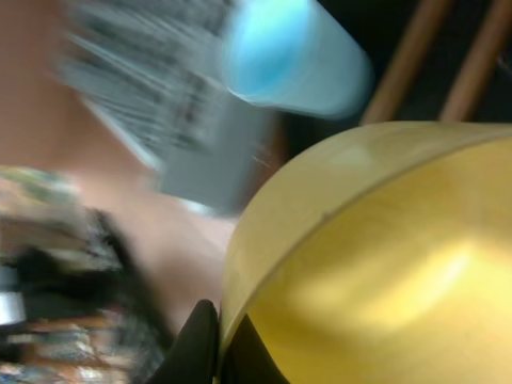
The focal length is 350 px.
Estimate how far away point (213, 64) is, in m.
0.285
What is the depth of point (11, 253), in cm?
46.5
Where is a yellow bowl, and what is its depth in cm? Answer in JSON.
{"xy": [394, 273], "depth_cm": 13.6}
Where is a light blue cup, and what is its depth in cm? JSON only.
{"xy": [299, 70], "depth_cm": 20.5}
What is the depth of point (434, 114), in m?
0.217
